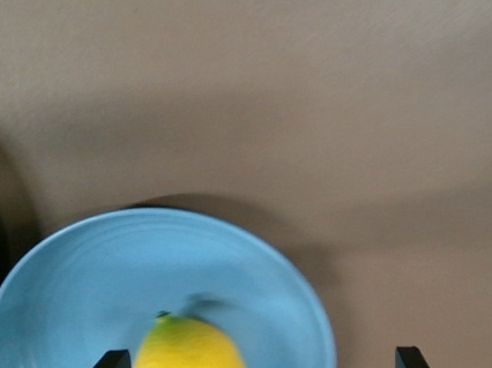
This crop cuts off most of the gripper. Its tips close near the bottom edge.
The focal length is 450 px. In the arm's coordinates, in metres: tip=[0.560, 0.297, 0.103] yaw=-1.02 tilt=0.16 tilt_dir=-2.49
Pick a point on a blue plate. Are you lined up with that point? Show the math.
Blue plate: pixel (86, 295)
Going straight down, the gripper lands at: (270, 257)
Error right in the picture ~ -0.109 m
Error up in the picture ~ -0.027 m
Picture right, in the arm's axes = (cos(yaw), sin(yaw)) = (cos(-1.02), sin(-1.02)) = (0.523, -0.852)
Picture up, in the arm's axes = (-sin(yaw), cos(yaw)) = (0.852, 0.523)
Move = error right * picture right + error up * picture up = -0.109 * (0.523, -0.852) + (-0.027) * (0.852, 0.523) = (-0.080, 0.079) m
Target = tip + move = (0.560, 0.297) + (-0.080, 0.079) = (0.480, 0.376) m
Length of the move = sqrt((-0.080)**2 + 0.079**2) = 0.112 m
Lined up (within 0.02 m)? 0.112 >= 0.02, so no
